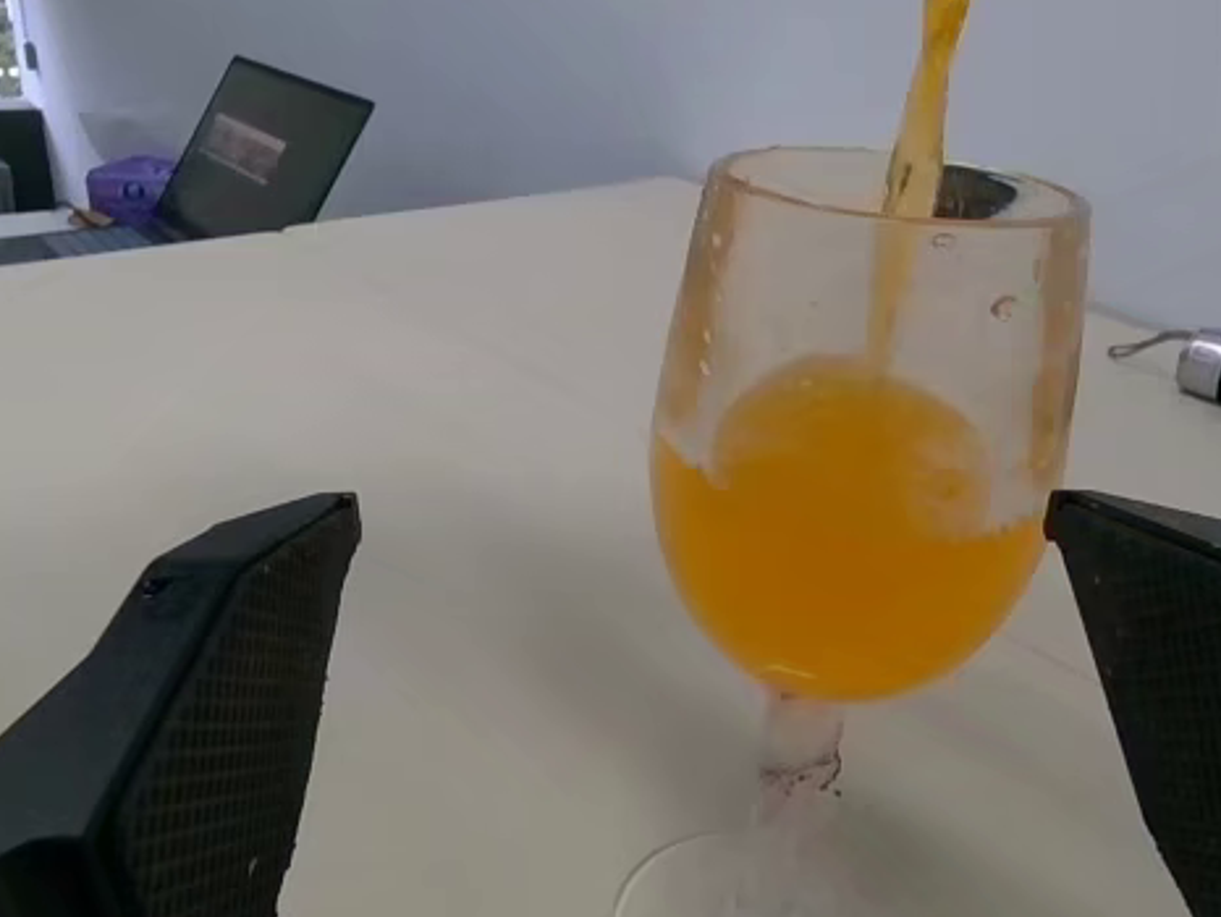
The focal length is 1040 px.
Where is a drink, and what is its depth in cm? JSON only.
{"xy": [837, 556], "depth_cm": 16.7}
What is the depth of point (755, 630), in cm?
18.3
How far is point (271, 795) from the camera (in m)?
0.08
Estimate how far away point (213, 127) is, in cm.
110.1
